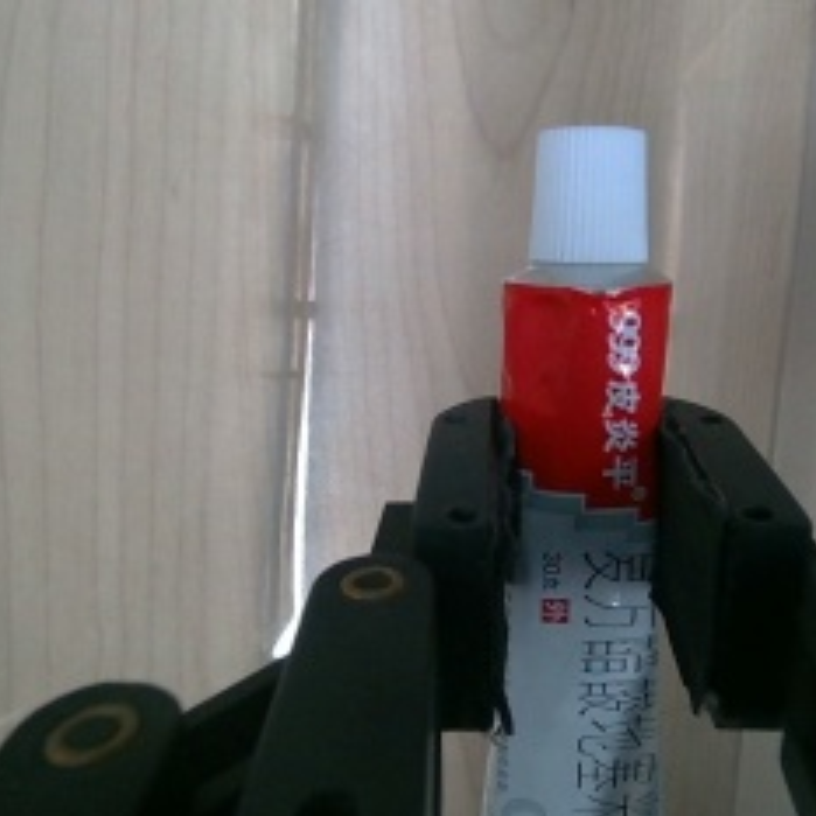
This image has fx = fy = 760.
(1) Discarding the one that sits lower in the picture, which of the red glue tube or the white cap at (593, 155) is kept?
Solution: the white cap
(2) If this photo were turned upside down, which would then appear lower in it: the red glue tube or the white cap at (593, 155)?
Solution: the white cap
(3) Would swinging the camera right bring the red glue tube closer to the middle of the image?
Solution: yes
